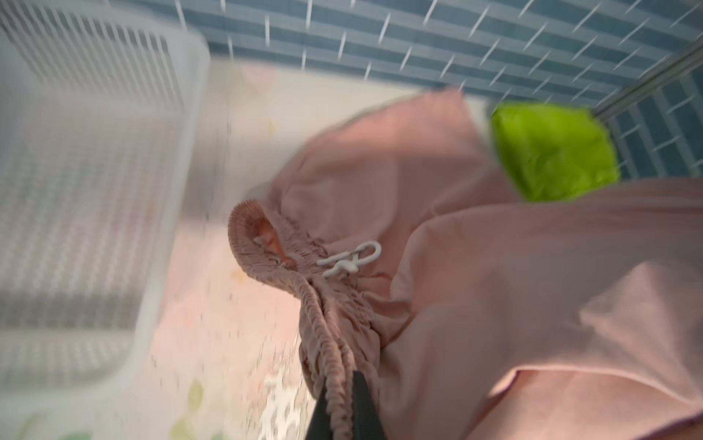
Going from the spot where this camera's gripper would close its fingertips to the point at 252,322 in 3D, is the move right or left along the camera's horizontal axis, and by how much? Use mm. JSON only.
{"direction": "left", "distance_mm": 113}

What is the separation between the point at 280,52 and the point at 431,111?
0.294 metres

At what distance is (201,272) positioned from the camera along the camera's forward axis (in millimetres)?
312

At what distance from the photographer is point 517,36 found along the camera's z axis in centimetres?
45.4

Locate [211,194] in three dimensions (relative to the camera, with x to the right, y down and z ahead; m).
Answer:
(-0.181, -0.057, 0.339)

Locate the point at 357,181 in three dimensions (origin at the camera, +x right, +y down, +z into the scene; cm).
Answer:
(2.3, -8.2, 38.1)

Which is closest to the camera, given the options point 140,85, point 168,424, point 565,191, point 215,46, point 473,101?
point 168,424

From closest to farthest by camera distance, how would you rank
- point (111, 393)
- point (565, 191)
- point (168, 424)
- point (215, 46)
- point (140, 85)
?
point (111, 393), point (168, 424), point (140, 85), point (215, 46), point (565, 191)

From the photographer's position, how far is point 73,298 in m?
0.271

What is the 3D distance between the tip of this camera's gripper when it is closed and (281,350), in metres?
0.245

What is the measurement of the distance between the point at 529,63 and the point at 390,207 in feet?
1.549

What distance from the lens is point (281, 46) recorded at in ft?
1.334

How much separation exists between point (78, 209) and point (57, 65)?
0.167 metres

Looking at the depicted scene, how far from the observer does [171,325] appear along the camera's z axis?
28.9cm

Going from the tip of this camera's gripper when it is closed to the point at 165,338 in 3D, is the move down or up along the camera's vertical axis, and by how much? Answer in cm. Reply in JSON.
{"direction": "down", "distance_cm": 5.6}

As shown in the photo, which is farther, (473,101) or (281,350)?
(473,101)

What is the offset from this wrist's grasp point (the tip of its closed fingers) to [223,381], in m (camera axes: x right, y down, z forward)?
(-0.139, 0.104, 0.194)

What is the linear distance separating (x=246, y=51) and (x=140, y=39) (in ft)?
0.521

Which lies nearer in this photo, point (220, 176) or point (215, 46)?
point (220, 176)

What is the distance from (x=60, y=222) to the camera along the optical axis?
286 millimetres

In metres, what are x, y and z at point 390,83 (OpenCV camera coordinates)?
(0.099, -0.302, 0.511)

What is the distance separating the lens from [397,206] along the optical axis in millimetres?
365

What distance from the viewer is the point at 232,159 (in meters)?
0.361

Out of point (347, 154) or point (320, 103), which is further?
point (320, 103)

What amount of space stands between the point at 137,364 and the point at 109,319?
0.132m

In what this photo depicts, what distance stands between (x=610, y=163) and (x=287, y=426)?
740 mm

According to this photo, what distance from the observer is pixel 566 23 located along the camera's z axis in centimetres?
44.8
